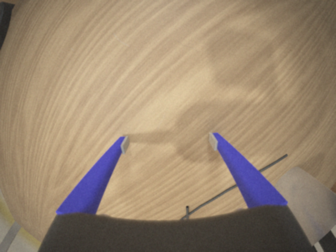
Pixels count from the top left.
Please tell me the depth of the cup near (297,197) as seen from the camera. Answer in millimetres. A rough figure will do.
96 millimeters
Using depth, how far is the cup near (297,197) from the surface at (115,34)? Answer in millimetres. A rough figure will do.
247 millimeters
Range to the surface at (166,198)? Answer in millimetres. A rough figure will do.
142 millimeters
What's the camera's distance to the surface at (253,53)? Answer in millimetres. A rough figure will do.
88 millimeters
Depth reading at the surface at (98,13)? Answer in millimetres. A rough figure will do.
75 millimeters
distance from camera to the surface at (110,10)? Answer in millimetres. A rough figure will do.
75 millimeters
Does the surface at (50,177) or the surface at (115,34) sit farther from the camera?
the surface at (50,177)
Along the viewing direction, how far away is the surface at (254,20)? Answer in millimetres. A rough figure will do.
76 millimeters
